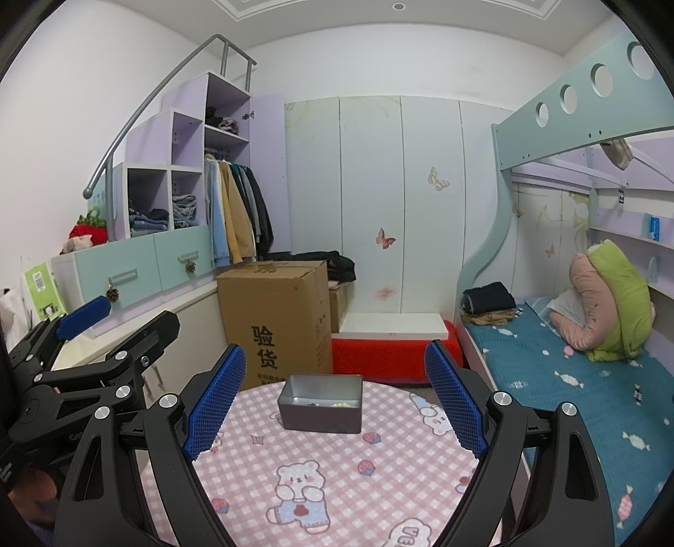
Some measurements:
Find the depth of pixel (421,272). (in m) 1.67 meters.
Distance between pixel (295,309) and pixel (499,132) please
(in m) 1.62 meters.
What's the depth to pixel (331,209) in m? 1.68 meters.
Report the depth value at pixel (295,309). (in m) 1.07 meters.
For this image, is pixel (452,225) less than 2.5 meters away from the camera? Yes.
I want to know how far pixel (419,174) is from the camera. (in m) 1.50 meters.
